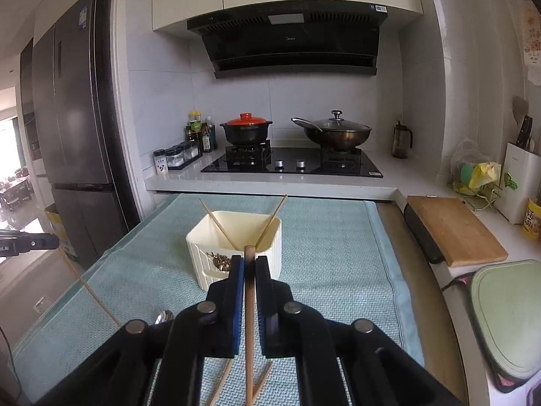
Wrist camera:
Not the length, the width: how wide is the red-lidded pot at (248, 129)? Around 20.2 centimetres.
